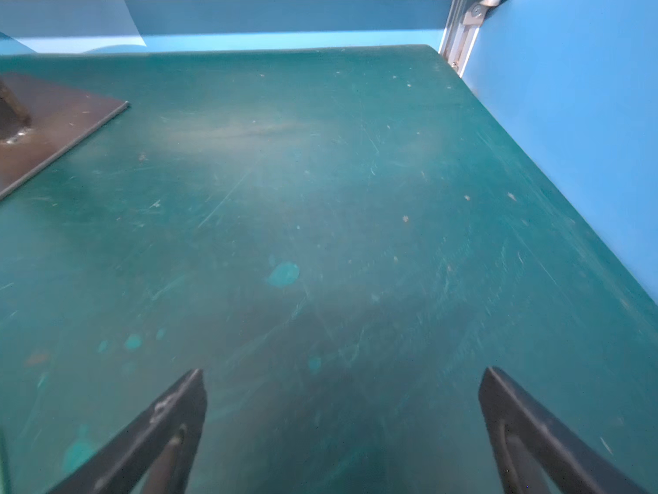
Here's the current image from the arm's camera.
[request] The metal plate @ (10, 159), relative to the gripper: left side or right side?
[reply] left
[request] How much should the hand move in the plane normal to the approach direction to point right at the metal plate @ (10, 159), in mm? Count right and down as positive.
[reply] -272, -24
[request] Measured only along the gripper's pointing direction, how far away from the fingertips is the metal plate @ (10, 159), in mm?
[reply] 168
